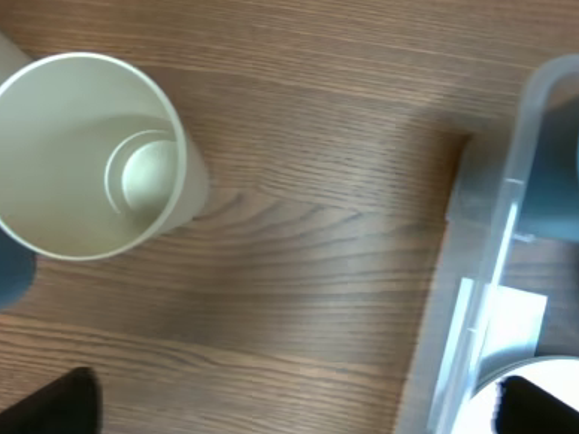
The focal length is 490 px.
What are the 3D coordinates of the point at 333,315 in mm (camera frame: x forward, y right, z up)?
(381, 35, -78)

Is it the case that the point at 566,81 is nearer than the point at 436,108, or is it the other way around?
the point at 566,81

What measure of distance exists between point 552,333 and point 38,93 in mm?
393

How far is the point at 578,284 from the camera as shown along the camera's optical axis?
1.252ft

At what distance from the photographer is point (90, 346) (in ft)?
1.236

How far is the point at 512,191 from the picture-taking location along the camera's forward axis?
0.827 ft

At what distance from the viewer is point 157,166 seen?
1.238ft

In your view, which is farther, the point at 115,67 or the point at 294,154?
the point at 294,154

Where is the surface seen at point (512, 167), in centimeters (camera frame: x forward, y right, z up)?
(25.2, 11.8, 2.6)

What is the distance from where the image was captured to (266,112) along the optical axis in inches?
14.99

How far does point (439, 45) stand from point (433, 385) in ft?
0.890

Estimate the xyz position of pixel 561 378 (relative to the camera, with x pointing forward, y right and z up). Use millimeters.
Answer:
(349, 201, -119)

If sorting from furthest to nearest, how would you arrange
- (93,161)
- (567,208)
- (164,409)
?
(164,409) > (93,161) > (567,208)

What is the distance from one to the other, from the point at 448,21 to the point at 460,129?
0.087 m

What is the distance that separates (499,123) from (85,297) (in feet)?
1.159

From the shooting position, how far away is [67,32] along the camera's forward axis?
14.88 inches

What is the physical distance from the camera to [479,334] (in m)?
0.251

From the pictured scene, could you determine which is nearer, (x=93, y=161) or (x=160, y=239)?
(x=93, y=161)

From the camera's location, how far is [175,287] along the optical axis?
0.378m

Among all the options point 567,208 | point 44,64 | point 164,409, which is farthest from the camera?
point 164,409

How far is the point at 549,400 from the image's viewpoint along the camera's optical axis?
7.9 centimetres

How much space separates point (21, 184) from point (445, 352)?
31.7cm

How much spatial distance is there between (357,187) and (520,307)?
0.163 m
